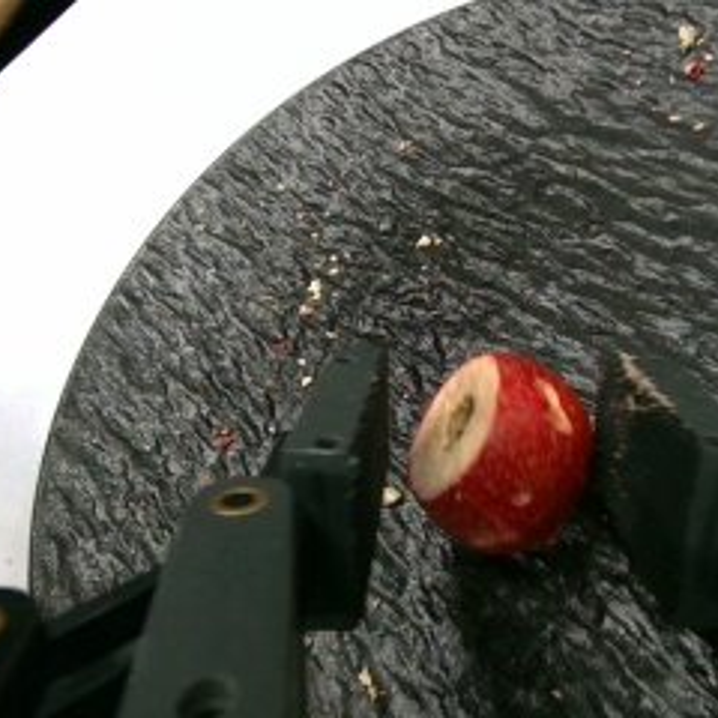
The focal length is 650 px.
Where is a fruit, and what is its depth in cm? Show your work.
Position in the image: (501, 444)
Endpoints: (460, 538), (544, 370)
Apparent size = sqrt((544 - 460)^2 + (538 - 370)^2) = 188 px
Actual size: about 2.6 cm
Depth = focal length * actual size / apparent size = 650 * 2.6 / 188 = 9.0 cm
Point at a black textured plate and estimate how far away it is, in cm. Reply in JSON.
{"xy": [644, 204], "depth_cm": 13.7}
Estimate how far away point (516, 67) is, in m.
0.168
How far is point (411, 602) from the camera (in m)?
0.113
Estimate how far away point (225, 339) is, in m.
0.165
